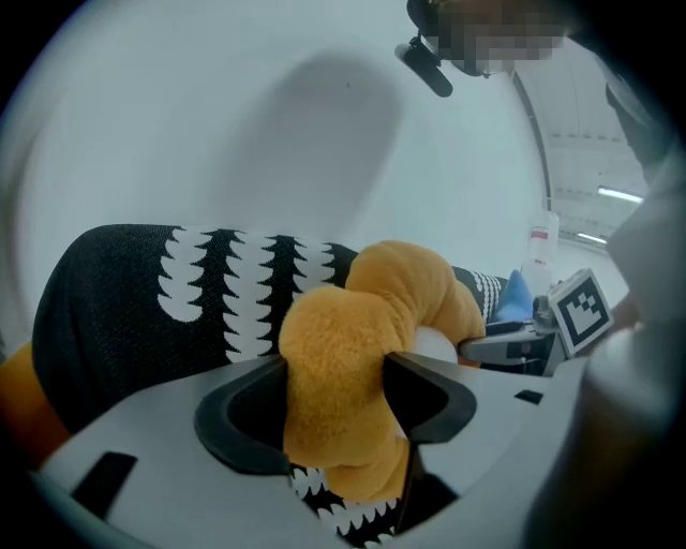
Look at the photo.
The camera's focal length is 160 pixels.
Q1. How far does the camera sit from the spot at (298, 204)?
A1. 0.182 metres or so.

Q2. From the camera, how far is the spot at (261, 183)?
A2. Around 0.162 metres.

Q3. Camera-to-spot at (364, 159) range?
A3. 0.199 metres.

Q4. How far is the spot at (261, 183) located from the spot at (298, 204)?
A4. That's roughly 0.051 metres.

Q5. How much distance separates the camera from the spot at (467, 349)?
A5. About 0.146 metres from the camera.

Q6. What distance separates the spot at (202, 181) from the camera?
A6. Depth: 0.137 metres.

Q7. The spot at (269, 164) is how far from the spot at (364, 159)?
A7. Close to 0.128 metres.

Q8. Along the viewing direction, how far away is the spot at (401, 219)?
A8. Estimated at 0.258 metres.

